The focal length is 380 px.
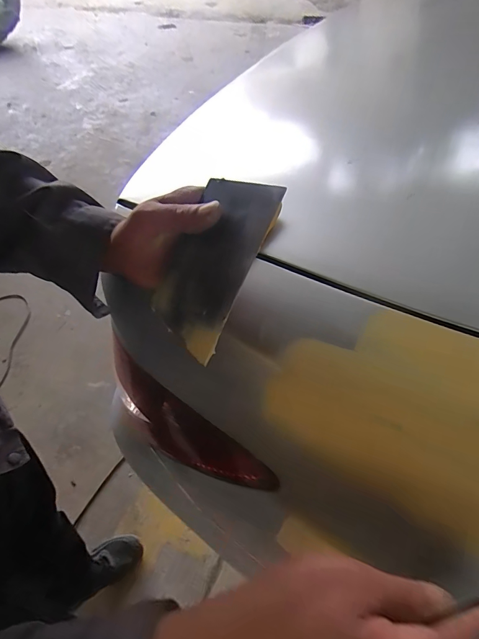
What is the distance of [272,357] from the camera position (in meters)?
0.317

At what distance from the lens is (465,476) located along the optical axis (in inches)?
9.68

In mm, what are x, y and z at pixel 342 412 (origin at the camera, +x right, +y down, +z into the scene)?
(77, 69, 284)

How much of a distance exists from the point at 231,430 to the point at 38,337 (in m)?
1.663

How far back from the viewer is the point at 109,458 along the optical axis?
53.84 inches

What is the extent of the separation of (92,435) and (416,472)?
4.527ft

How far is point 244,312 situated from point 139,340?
13.0 cm

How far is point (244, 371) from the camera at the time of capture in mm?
338

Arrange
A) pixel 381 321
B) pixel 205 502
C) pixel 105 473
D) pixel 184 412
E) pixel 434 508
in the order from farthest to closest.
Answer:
1. pixel 105 473
2. pixel 205 502
3. pixel 184 412
4. pixel 381 321
5. pixel 434 508

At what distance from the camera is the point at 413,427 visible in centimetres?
26.2

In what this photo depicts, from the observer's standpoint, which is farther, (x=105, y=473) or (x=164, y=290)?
(x=105, y=473)

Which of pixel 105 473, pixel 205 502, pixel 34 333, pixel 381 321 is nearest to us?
pixel 381 321

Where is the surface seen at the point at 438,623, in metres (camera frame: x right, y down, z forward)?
(0.099, 0.151, 0.190)

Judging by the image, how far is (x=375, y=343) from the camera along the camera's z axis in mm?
294

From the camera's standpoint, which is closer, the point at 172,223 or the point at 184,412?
the point at 172,223

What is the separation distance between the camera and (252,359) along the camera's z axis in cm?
32.8

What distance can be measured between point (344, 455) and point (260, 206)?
195 millimetres

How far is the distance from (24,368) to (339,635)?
1729 millimetres

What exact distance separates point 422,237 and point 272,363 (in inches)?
80.56

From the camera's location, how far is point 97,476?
1.321 m

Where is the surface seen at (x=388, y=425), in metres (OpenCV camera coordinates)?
(0.105, 0.075, 0.269)

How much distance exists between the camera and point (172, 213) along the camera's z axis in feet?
0.950
